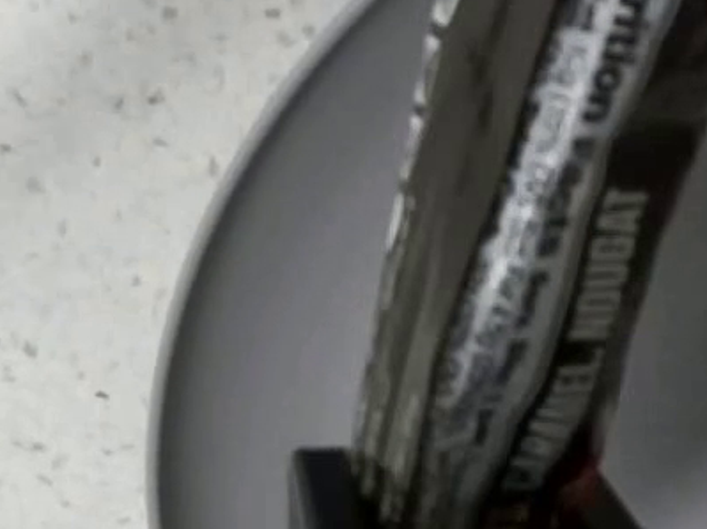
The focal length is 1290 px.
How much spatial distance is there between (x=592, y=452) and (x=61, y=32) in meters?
0.129

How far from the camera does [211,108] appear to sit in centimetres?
23.2

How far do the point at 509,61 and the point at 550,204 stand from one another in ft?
0.047

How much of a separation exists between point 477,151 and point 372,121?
0.095 m

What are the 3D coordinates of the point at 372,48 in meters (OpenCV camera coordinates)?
(0.003, -0.036, 0.222)

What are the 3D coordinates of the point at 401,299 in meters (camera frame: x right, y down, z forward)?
(0.005, 0.004, 0.147)

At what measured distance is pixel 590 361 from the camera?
0.138 meters

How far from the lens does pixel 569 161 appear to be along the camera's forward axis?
12.7 centimetres

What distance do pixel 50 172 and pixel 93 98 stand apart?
1.7 cm

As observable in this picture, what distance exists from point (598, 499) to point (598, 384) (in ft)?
0.056

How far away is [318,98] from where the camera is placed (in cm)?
22.5

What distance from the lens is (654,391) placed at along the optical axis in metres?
0.241

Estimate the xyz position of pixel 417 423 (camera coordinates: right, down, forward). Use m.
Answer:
(0.007, 0.017, 0.142)

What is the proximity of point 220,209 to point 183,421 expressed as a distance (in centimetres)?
4.4

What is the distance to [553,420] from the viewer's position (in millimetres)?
140

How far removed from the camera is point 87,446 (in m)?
0.257

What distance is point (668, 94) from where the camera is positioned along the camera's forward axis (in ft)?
0.417

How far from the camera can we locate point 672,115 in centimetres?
12.8
